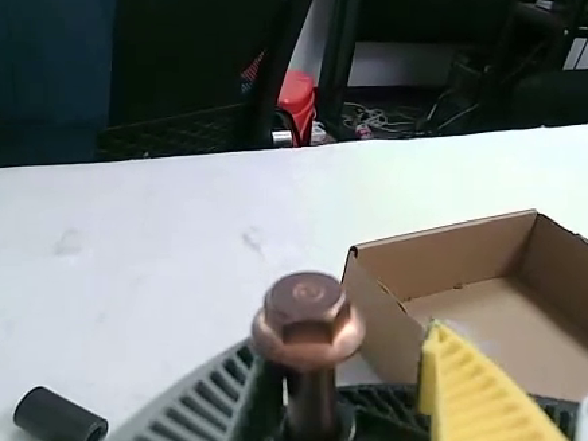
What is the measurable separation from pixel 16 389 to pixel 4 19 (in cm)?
35.4

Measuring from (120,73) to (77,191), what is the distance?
21.1 cm

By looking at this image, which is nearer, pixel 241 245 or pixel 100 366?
pixel 100 366

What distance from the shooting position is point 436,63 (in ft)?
8.767

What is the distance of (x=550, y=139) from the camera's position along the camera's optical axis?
0.780m

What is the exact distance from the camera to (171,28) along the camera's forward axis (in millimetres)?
690

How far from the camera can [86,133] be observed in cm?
66.2

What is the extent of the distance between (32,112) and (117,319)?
30.6 cm

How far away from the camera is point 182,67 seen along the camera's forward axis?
2.435ft

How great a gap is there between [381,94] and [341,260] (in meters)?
2.207

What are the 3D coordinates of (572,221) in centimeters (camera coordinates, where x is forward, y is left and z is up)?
(62.1, -29.0, -0.1)

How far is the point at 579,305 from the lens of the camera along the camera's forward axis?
474mm

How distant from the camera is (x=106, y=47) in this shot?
61.5 cm

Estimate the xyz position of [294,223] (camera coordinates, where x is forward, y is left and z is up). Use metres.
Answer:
(0.526, 0.000, -0.003)

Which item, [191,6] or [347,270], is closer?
[347,270]

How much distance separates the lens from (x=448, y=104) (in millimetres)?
2409

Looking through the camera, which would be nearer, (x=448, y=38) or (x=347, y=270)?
(x=347, y=270)
